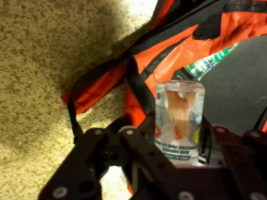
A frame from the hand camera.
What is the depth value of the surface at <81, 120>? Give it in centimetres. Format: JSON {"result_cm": 34.2}
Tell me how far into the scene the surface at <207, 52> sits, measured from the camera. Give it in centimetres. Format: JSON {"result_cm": 28.7}
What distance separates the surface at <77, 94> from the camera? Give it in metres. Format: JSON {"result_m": 0.298}
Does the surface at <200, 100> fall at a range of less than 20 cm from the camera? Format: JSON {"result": true}
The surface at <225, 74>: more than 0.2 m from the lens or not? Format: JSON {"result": true}
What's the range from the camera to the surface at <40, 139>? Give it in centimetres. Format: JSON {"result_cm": 34.5}
